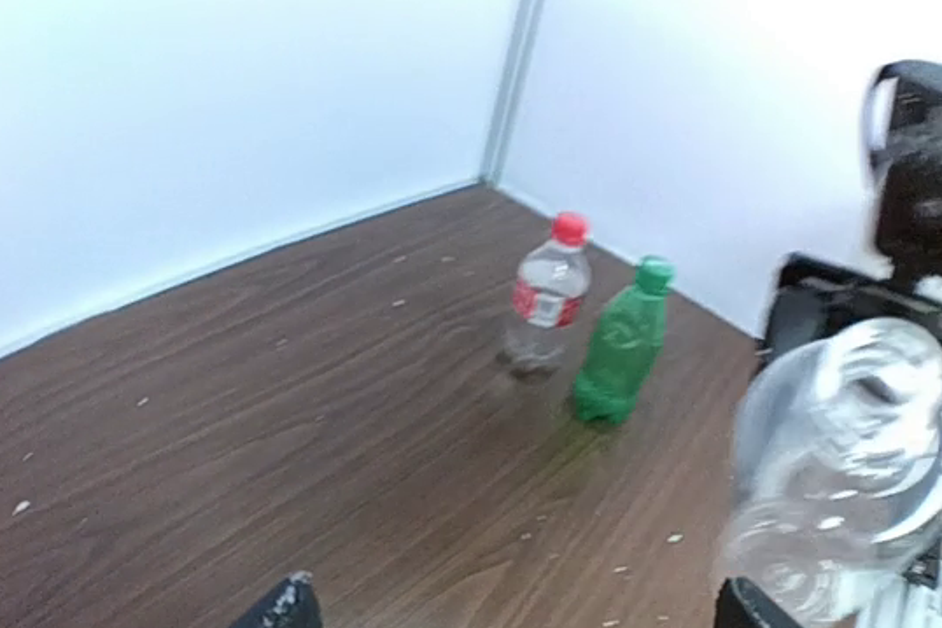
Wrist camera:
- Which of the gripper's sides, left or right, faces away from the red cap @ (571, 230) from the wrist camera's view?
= left
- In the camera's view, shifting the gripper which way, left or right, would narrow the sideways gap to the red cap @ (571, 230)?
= right
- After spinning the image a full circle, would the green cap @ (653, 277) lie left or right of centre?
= right
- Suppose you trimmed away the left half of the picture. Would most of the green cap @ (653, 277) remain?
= yes
